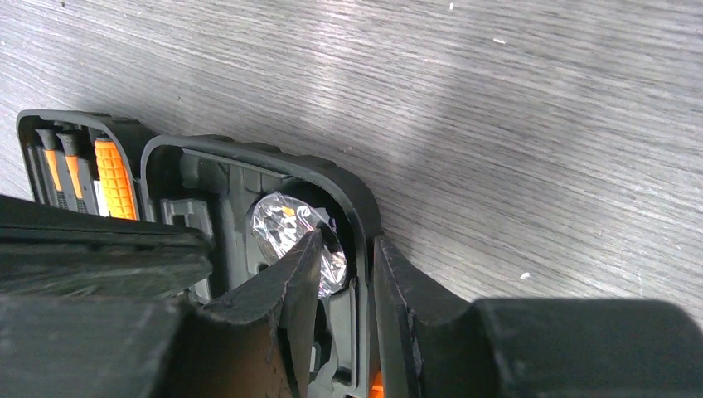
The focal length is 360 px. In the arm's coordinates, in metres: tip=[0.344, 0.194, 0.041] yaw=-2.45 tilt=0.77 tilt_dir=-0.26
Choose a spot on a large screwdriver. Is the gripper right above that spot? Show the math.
Large screwdriver: pixel (47, 133)
Going straight down, the gripper lands at: (346, 240)
Gap right in the picture ≈ -0.242 m
Gap up in the picture ≈ 0.032 m
Picture right, in the arm's axes = (cos(yaw), sin(yaw)) = (cos(-2.45), sin(-2.45)) = (-0.770, -0.638)
Picture up, in the arm's axes = (-sin(yaw), cos(yaw)) = (0.638, -0.770)
Move = gap right · picture right + gap up · picture up = -0.242 · (-0.770, -0.638) + 0.032 · (0.638, -0.770) = (0.207, 0.130) m
New position = tip + move = (0.344, 0.194) + (0.207, 0.130) = (0.551, 0.324) m
Distance to move = √(0.207² + 0.130²) = 0.244 m
Lined up (within 0.02 m)? 0.244 ≥ 0.02, so no
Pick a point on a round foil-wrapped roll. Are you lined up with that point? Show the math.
Round foil-wrapped roll: pixel (284, 217)
Going straight down, the gripper lands at: (346, 240)
Gap right in the picture ≈ -0.028 m
Gap up in the picture ≈ 0.007 m
Picture right, in the arm's axes = (cos(yaw), sin(yaw)) = (cos(-2.45), sin(-2.45)) = (-0.770, -0.638)
Picture up, in the arm's axes = (-sin(yaw), cos(yaw)) = (0.638, -0.770)
Move = gap right · picture right + gap up · picture up = -0.028 · (-0.770, -0.638) + 0.007 · (0.638, -0.770) = (0.026, 0.012) m
New position = tip + move = (0.344, 0.194) + (0.026, 0.012) = (0.370, 0.206) m
Distance to move = √(0.026² + 0.012²) = 0.029 m
Lined up (within 0.02 m)? 0.029 ≥ 0.02, so no
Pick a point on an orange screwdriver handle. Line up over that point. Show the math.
Orange screwdriver handle: pixel (115, 182)
Going straight down, the gripper lands at: (346, 240)
Gap right in the picture ≈ -0.158 m
Gap up in the picture ≈ 0.007 m
Picture right, in the arm's axes = (cos(yaw), sin(yaw)) = (cos(-2.45), sin(-2.45)) = (-0.770, -0.638)
Picture up, in the arm's axes = (-sin(yaw), cos(yaw)) = (0.638, -0.770)
Move = gap right · picture right + gap up · picture up = -0.158 · (-0.770, -0.638) + 0.007 · (0.638, -0.770) = (0.126, 0.095) m
New position = tip + move = (0.344, 0.194) + (0.126, 0.095) = (0.470, 0.289) m
Distance to move = √(0.126² + 0.095²) = 0.158 m
Already lined up (within 0.02 m)? 0.158 ≥ 0.02, so no
